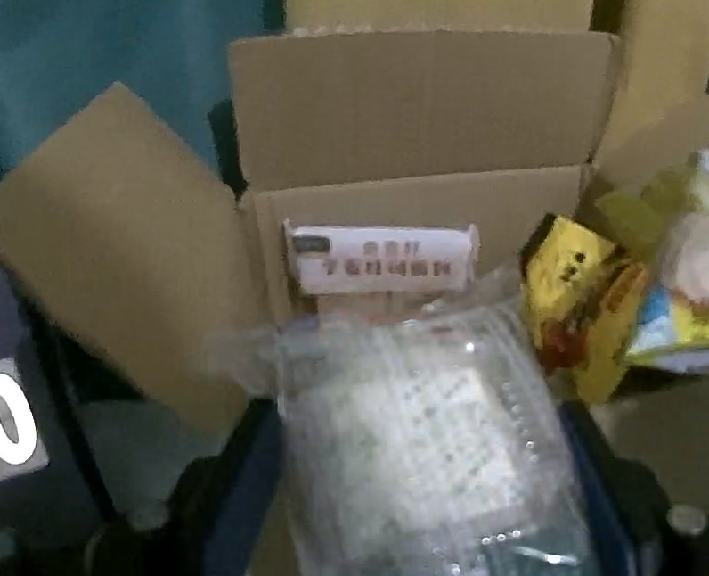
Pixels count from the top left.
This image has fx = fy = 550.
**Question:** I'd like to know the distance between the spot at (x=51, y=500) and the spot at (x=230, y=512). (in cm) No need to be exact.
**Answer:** 23 cm

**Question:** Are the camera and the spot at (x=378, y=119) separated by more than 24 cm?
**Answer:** yes

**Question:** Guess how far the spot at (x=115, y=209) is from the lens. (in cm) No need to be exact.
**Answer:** 22 cm

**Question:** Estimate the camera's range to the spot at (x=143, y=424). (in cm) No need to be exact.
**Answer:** 36 cm

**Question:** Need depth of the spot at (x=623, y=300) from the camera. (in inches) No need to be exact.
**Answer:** 13 in

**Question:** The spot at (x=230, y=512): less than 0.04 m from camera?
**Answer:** no

